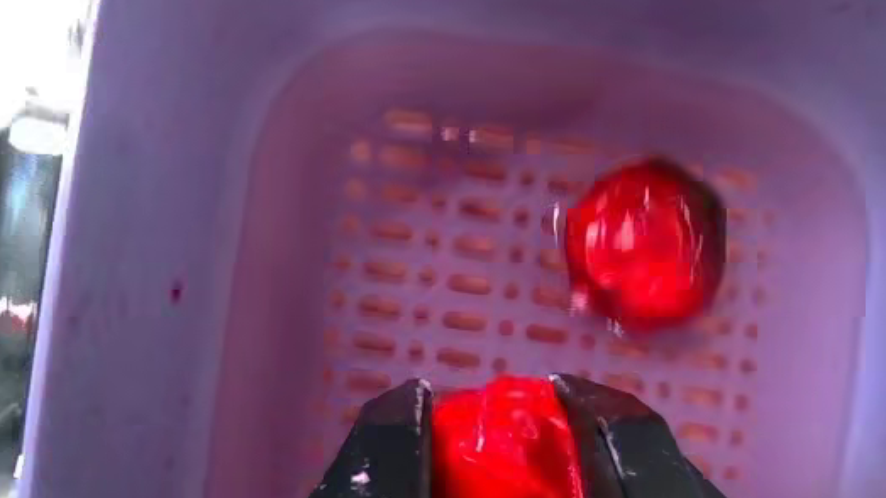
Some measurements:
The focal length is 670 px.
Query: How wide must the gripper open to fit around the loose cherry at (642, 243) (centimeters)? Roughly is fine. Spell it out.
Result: Three centimetres.
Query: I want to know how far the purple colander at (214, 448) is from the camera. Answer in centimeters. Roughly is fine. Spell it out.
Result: Fourteen centimetres.
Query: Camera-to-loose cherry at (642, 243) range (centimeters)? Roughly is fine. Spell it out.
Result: Fourteen centimetres.
